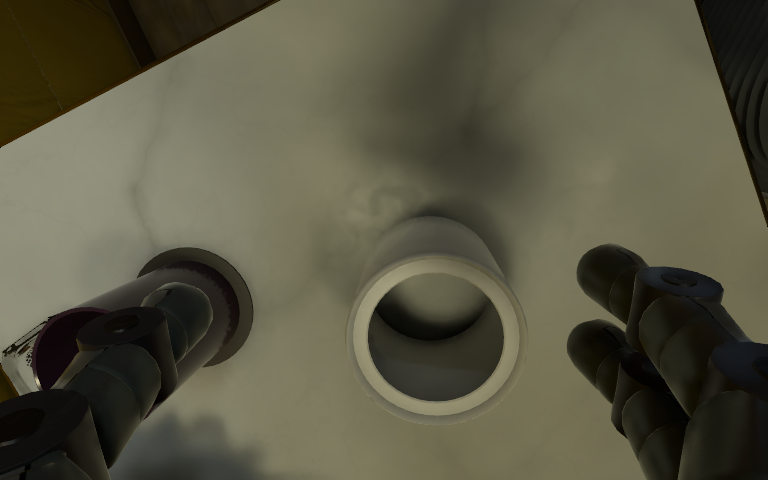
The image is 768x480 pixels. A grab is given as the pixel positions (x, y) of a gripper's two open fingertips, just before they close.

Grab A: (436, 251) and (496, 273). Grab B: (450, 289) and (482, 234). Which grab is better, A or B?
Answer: B

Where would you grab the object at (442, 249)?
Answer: [[479, 321], [534, 317]]

